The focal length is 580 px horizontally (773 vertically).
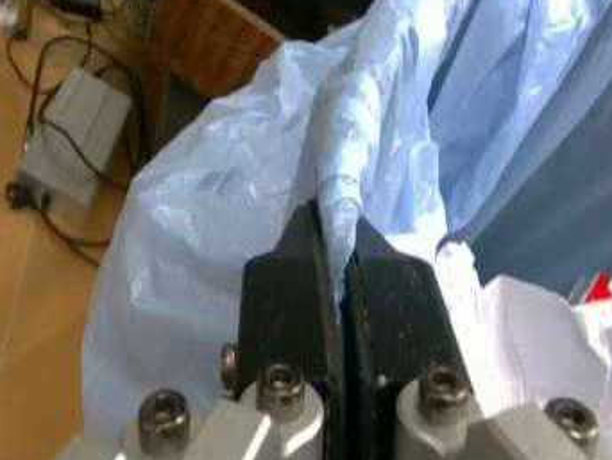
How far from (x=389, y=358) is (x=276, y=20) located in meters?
1.070

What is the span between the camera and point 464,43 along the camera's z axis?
0.669 ft

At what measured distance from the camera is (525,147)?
241 mm

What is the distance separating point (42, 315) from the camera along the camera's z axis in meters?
0.928

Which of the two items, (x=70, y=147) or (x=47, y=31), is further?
(x=47, y=31)

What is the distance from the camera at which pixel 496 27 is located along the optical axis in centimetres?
20.6

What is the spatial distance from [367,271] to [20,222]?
1016 mm

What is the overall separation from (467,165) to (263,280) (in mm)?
148

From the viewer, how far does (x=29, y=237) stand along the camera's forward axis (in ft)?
3.236

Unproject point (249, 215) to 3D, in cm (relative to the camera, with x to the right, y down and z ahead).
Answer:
(-1.6, -0.3, 16.1)

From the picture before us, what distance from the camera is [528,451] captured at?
73 millimetres

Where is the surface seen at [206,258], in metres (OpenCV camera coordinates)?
(-0.028, 0.006, 0.159)

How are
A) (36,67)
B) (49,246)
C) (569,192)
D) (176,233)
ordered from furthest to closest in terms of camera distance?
(36,67) → (49,246) → (569,192) → (176,233)

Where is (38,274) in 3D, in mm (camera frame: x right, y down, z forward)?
(-457, 58, 959)

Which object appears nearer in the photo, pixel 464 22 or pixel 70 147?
pixel 464 22

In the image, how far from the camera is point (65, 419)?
86.4cm

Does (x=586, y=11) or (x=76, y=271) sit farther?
(x=76, y=271)

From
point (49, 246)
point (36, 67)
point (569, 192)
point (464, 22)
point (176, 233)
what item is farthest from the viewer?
point (36, 67)

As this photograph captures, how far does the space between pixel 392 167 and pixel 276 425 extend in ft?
0.351

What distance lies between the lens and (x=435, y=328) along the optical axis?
0.338 feet

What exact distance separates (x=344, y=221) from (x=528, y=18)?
123mm

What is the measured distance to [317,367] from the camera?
0.307 feet

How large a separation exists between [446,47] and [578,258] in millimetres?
114
